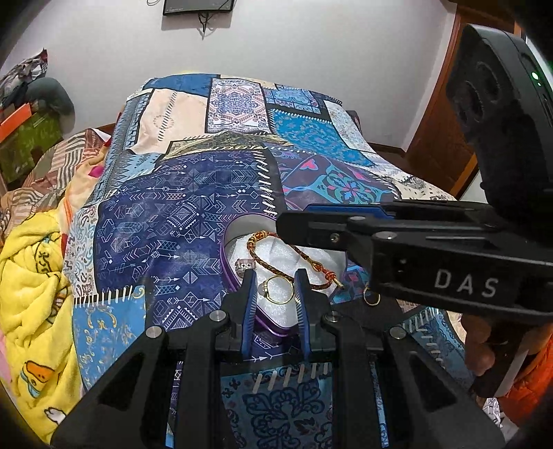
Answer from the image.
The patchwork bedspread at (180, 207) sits 19.3 centimeters from the camera.
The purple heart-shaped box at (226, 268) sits 14.4 centimeters from the camera.
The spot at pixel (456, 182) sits 90.1 centimeters from the camera.
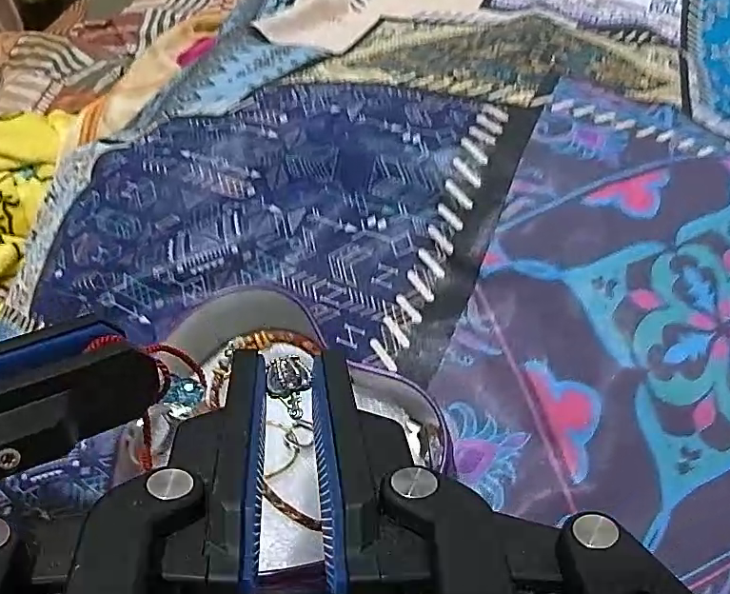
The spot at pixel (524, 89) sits 25.8 centimeters from the camera.
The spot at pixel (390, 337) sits 20.9 centimeters from the camera.
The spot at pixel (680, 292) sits 18.4 centimeters from the camera.
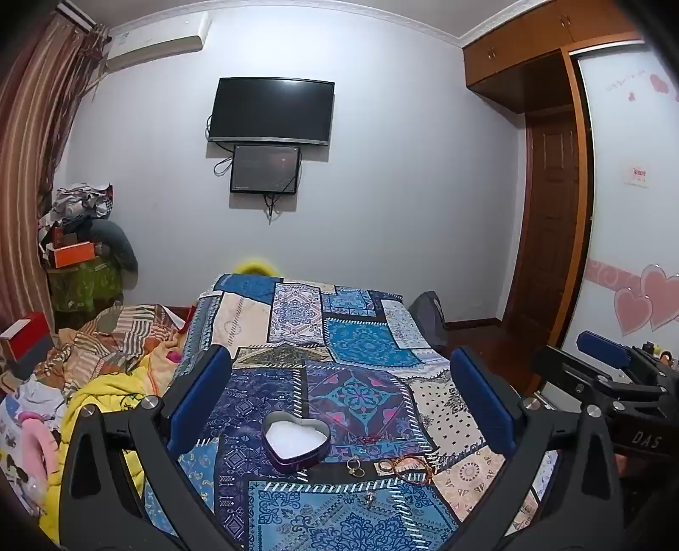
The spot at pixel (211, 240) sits 147.4 centimeters from the camera.
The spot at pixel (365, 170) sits 155.7 centimeters from the camera.
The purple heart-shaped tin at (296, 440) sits 30.8 centimeters from the camera.
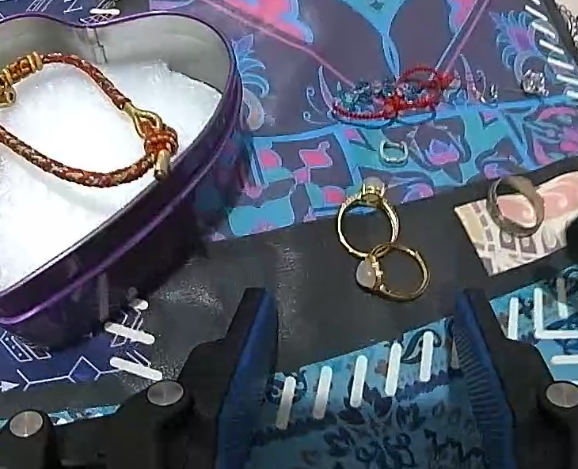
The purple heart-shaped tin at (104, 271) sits 10.7 centimeters from the camera.
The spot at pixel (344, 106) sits 16.9 centimeters from the camera.
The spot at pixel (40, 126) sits 12.6 centimeters from the camera.
